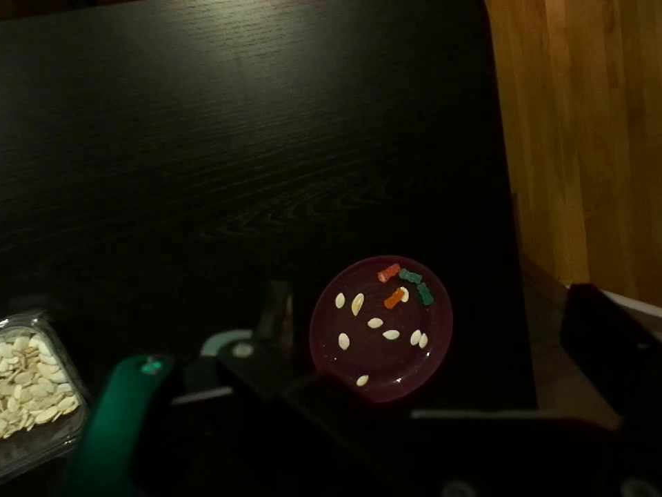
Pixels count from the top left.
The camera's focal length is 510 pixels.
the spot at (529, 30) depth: 1.401 m
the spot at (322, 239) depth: 0.598 m
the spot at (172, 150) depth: 0.537 m
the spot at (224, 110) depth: 0.544 m
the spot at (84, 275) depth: 0.533 m
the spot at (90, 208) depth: 0.525 m
